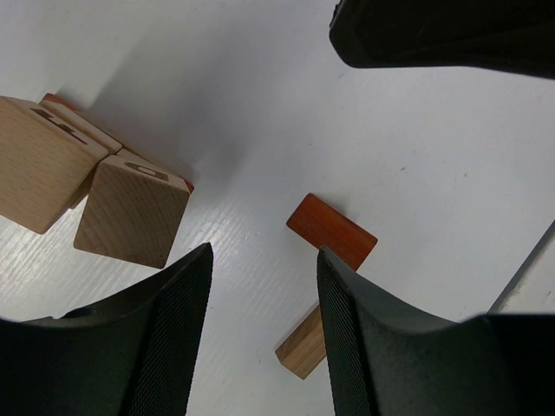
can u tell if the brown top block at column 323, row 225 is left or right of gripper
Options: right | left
right
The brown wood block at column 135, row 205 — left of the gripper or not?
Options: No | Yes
Yes
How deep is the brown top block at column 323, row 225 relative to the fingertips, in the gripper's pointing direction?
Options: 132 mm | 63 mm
63 mm
